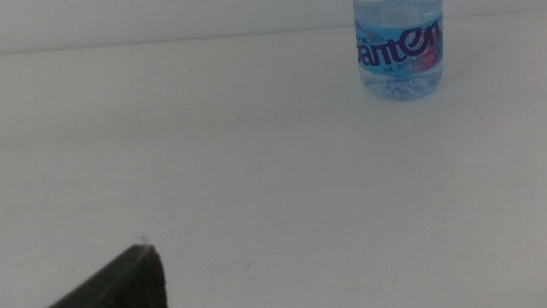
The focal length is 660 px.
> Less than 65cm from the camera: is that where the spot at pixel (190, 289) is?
Yes
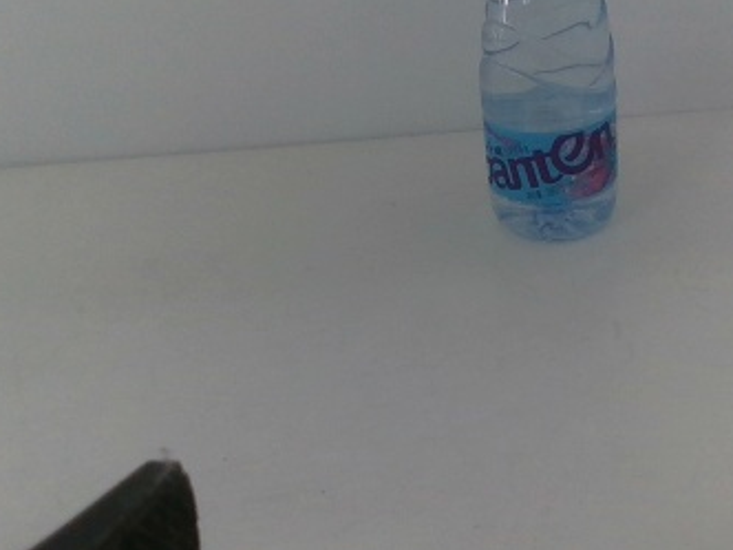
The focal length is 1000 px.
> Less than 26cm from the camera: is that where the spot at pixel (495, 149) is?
No
